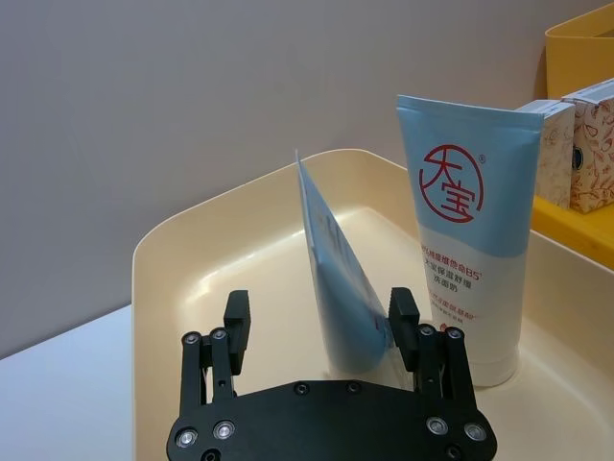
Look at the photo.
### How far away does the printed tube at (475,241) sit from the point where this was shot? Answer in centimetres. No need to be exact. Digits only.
18

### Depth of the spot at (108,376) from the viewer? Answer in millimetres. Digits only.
337

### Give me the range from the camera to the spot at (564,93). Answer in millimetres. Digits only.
427

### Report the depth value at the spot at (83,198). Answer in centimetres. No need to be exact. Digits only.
35

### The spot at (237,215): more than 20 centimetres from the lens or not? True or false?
true

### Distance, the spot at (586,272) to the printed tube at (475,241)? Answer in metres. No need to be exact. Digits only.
0.08

